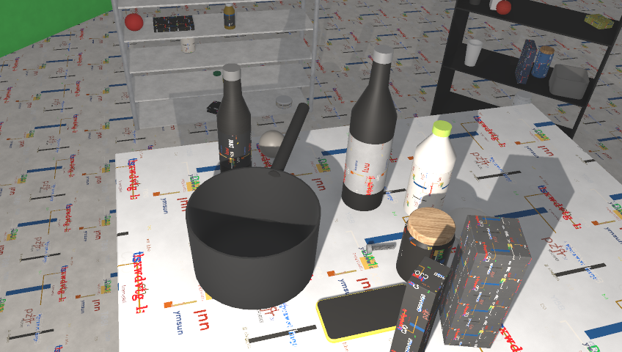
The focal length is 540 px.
When you look at this picture and think about how far things are from the camera, which would you say is nearer, the bolt at (383,247) or the box at (483,280)?
the box
What distance separates the bottle at (430,170) from the camera (millimeters)?
approx. 901 mm
depth of the spot at pixel (287,254)
Measure in millimeters.
approx. 746 mm
Which is further into the scene, the spot at pixel (285,266) or the spot at pixel (96,263)?
the spot at pixel (96,263)
